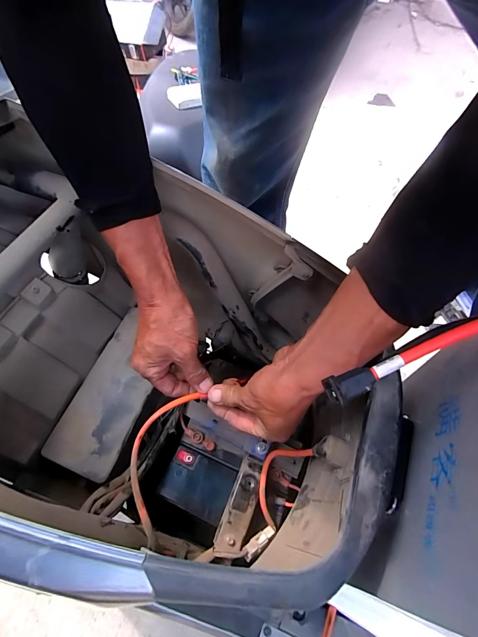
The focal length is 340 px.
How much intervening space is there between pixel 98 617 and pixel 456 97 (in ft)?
7.935

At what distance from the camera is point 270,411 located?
1.080 feet

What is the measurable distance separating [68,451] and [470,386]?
440 millimetres

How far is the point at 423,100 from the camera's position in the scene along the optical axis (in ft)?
5.768

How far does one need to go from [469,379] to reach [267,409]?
173mm

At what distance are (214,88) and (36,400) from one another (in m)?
0.501

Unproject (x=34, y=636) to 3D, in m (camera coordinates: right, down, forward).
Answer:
(-0.377, 0.587, 0.622)

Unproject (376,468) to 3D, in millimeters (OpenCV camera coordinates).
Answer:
(115, 126, 281)

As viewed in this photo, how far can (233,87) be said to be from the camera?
48.7 cm

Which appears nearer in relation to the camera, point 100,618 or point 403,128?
point 100,618

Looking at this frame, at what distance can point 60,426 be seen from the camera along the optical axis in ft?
1.443

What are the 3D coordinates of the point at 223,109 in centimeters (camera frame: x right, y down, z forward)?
(-2.3, -32.4, 52.1)

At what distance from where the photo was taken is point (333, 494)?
0.344 meters

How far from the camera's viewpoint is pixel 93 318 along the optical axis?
1.576 feet

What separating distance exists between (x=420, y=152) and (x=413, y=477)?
6.241ft

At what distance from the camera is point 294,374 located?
308 mm

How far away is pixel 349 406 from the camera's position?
1.301 feet

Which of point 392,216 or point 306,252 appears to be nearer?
point 392,216

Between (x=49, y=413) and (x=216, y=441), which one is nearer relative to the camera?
(x=49, y=413)

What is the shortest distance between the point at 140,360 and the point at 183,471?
21.5 centimetres

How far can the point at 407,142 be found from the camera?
68.91 inches

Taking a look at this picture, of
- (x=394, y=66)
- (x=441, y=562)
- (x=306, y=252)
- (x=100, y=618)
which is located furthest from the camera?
(x=394, y=66)

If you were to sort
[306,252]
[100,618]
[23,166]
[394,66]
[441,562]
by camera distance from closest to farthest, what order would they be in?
1. [441,562]
2. [306,252]
3. [23,166]
4. [100,618]
5. [394,66]
